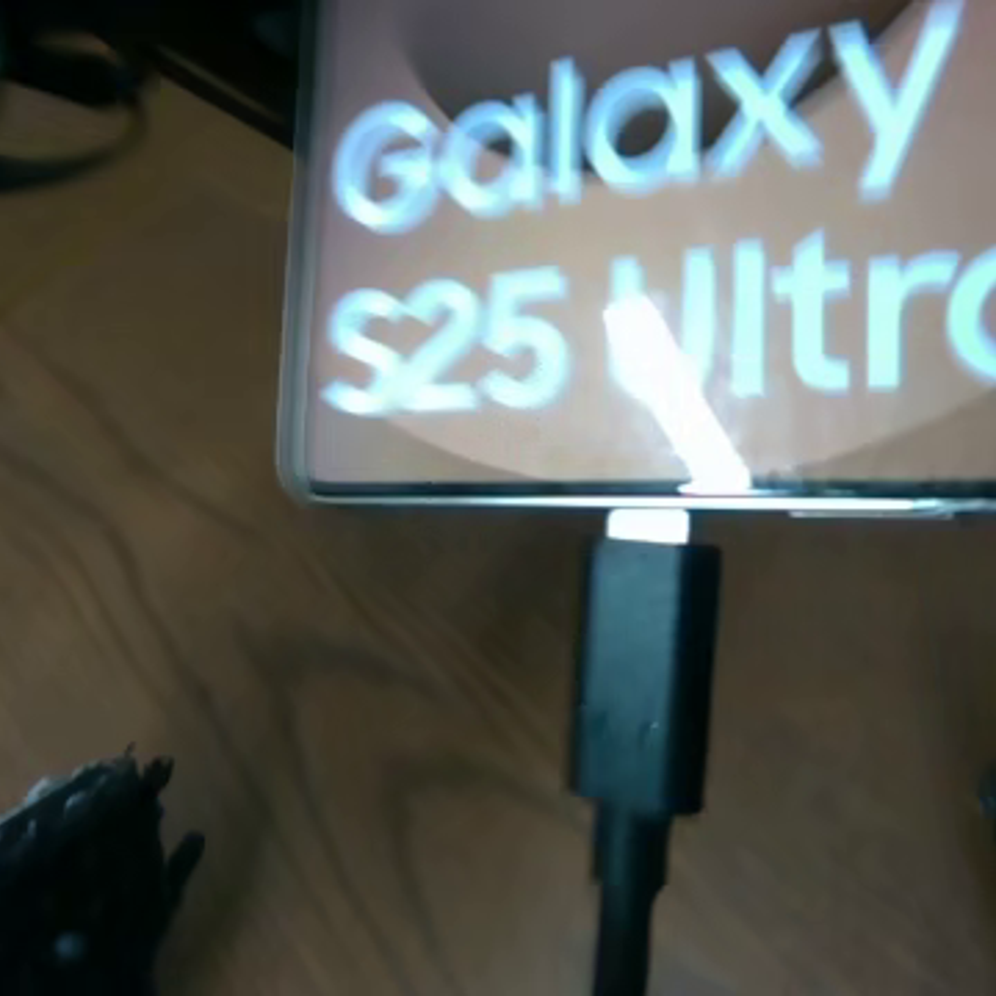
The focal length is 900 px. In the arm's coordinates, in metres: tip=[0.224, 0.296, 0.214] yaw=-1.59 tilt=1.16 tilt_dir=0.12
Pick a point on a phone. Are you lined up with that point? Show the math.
Phone: pixel (740, 253)
Spot straight below the gripper: below the picture
Gap right in the picture ≈ 0.031 m
Gap up in the picture ≈ 0.026 m
Picture right, in the arm's axes = (cos(yaw), sin(yaw)) = (cos(-1.59), sin(-1.59)) = (-0.019, -1.000)
Picture up, in the arm's axes = (-sin(yaw), cos(yaw)) = (1.000, -0.019)
Move = gap right * picture right + gap up * picture up = 0.031 * (-0.019, -1.000) + 0.026 * (1.000, -0.019) = (0.025, -0.031) m
Target = tip + move = (0.224, 0.296) + (0.025, -0.031) = (0.249, 0.265) m
Distance to move = sqrt(0.025^2 + (-0.031)^2) = 0.040 m
Lined up (within 0.02 m)? 0.040 >= 0.02, so no
